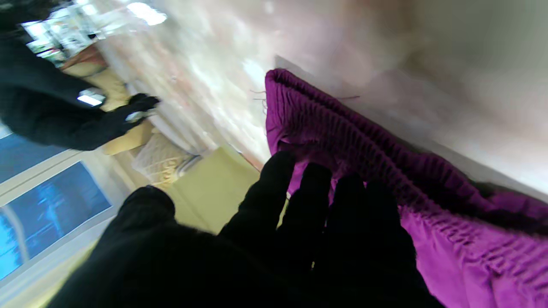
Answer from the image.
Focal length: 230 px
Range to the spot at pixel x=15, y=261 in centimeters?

About 60.4 cm.

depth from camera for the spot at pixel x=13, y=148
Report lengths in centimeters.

About 74.7 cm.

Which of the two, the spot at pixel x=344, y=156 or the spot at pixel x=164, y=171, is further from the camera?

The spot at pixel x=164, y=171.

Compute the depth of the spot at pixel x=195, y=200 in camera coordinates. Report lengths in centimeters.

About 36.2 cm.

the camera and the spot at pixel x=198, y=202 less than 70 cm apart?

Yes.

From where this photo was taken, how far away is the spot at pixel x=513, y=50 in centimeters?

About 6.7 cm.

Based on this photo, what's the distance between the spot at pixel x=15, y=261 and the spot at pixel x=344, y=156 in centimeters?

About 91.4 cm.

